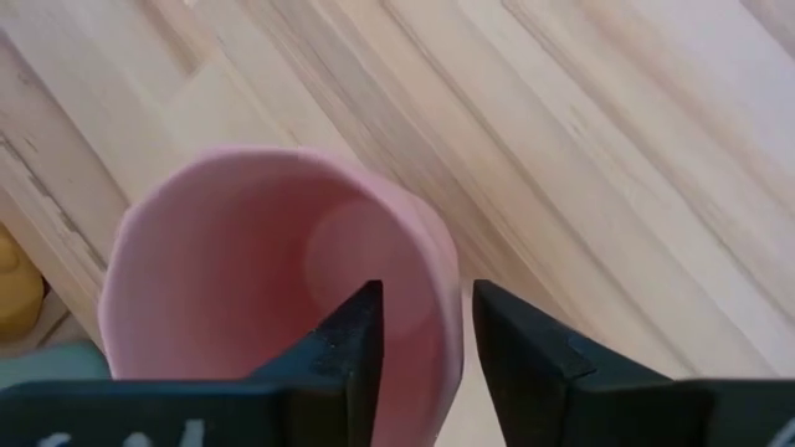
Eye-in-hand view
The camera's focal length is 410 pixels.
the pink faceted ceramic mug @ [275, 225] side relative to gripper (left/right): left
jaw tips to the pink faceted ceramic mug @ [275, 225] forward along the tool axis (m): 0.04
